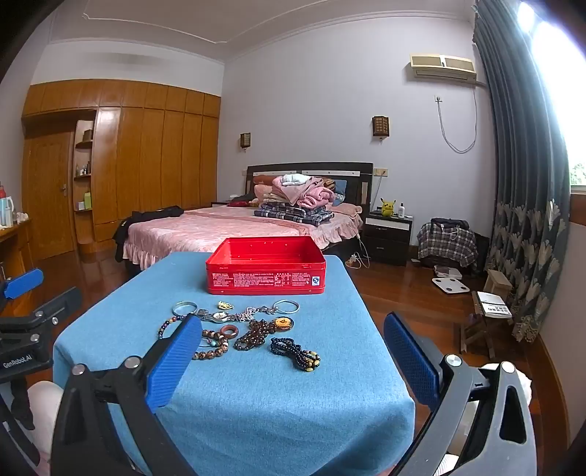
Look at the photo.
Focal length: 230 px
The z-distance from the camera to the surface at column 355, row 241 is 87.6 in.
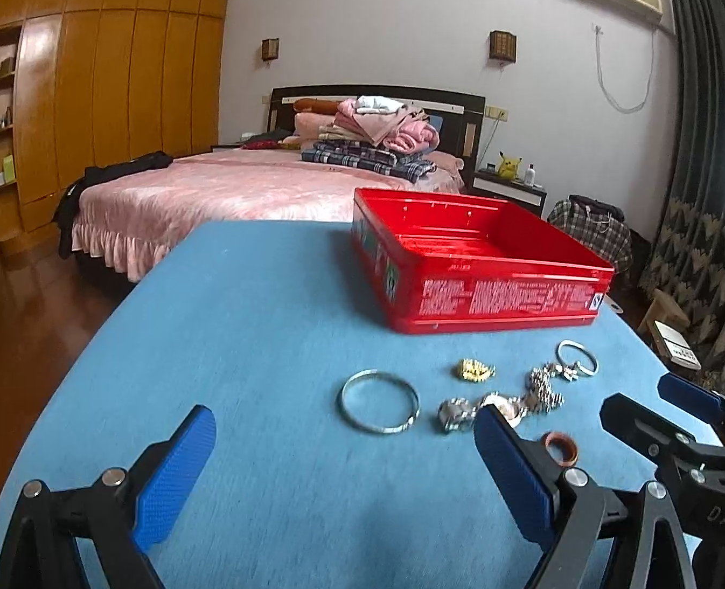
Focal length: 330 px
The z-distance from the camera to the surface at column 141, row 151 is 97.3 in.
